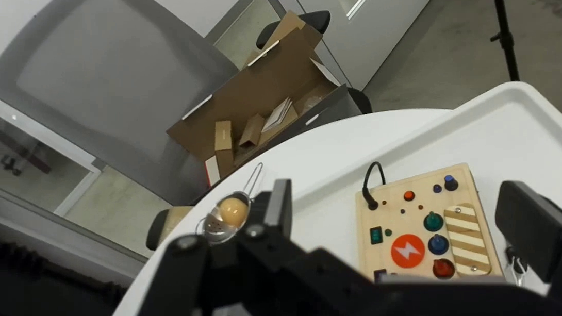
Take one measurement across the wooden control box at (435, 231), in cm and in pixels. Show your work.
True span ≈ 15.7 cm
Opposite edges: (357, 252), (485, 218)
Span in the image = √((485 − 357)² + (252 − 218)²) = 132 px
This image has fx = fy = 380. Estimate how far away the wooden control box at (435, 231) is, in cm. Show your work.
Distance from the camera = focal length × true span ÷ span in the image = 380 × 15.7 ÷ 132 = 45.2 cm
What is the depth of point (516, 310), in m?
0.088
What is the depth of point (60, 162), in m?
2.731
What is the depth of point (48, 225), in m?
1.100
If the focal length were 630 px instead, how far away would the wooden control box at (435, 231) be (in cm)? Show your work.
Distance from the camera = focal length × true span ÷ span in the image = 630 × 15.7 ÷ 132 = 74.9 cm
